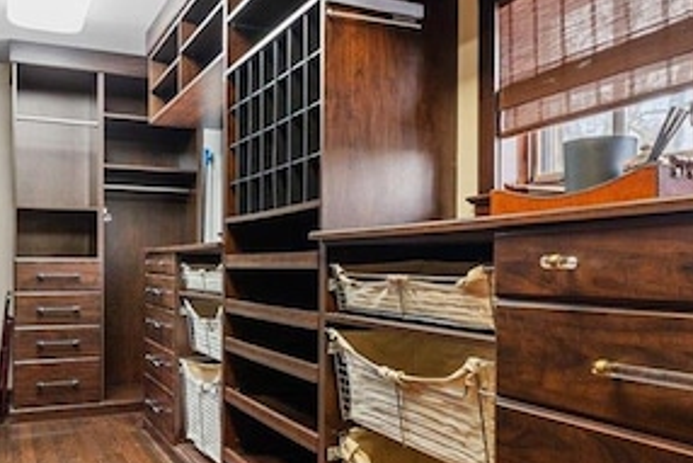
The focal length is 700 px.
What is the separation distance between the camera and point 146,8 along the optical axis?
3.97 m

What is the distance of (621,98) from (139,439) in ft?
9.69

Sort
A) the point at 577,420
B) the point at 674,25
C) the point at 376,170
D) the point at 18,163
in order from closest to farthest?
the point at 577,420
the point at 674,25
the point at 376,170
the point at 18,163

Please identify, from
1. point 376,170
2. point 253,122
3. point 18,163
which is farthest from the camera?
point 18,163

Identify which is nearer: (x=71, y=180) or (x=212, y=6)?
(x=212, y=6)

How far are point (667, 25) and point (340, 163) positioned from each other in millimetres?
862

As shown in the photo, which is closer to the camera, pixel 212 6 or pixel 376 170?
pixel 376 170

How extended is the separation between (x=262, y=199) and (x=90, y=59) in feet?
8.18

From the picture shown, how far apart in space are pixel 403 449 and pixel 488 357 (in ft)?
1.92

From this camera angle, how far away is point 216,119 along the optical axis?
442cm

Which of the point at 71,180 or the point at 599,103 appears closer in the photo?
the point at 599,103

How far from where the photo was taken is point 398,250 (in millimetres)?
1997

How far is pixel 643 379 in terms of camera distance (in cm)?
92

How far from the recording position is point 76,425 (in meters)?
3.89

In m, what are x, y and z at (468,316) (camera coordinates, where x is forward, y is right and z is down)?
(1.39, 0.24, 0.17)

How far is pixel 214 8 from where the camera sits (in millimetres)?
3505

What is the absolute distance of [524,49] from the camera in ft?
6.28

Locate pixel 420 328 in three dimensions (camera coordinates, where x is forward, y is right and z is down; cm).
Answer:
(153, 16, 21)

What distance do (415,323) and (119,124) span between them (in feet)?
12.7

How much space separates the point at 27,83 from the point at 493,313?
13.6ft

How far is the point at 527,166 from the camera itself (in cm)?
192

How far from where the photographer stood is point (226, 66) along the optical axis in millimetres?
2903

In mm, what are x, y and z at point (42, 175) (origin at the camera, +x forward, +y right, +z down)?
(4332, -1900, -337)
